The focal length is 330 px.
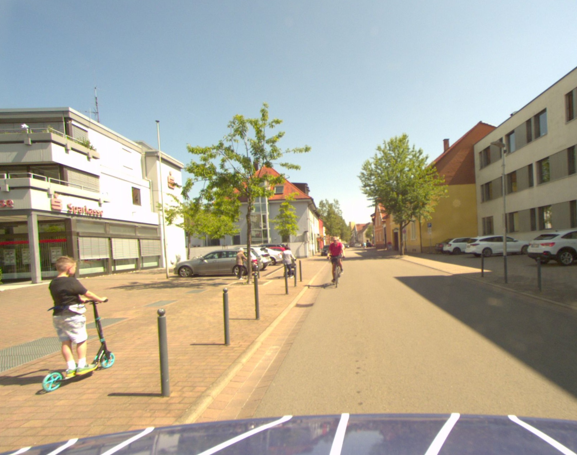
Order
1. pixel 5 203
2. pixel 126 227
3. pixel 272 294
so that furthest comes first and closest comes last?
1. pixel 126 227
2. pixel 5 203
3. pixel 272 294

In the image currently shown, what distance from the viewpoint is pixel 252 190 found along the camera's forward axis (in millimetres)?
13027

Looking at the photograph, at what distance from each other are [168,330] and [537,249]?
1465 cm

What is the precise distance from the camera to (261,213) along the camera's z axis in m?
40.5

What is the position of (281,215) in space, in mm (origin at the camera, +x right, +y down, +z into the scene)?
(-498, -1450, 41640)

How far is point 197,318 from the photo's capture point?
27.2 feet

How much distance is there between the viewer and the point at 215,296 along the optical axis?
11.9 m

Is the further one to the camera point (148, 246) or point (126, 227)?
point (148, 246)

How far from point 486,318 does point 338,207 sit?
40.5 meters

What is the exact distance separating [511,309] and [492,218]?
28.9 meters

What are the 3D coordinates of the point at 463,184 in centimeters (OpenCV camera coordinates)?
(1805, -446, 3126)

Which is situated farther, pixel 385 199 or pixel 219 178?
pixel 385 199

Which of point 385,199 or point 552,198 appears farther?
point 385,199

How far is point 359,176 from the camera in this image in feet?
110

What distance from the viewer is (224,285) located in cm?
1489

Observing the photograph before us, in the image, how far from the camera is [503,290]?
867cm

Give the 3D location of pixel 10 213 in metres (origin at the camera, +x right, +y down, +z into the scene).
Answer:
(-12.36, -0.52, 17.52)

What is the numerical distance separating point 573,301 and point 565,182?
635 inches

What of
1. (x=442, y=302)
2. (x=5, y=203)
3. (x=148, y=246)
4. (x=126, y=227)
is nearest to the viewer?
(x=442, y=302)

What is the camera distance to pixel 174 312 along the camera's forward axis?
9287mm

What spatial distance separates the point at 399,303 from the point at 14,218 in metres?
18.0

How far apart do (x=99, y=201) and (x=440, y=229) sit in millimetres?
28365

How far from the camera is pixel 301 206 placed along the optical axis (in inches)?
1625
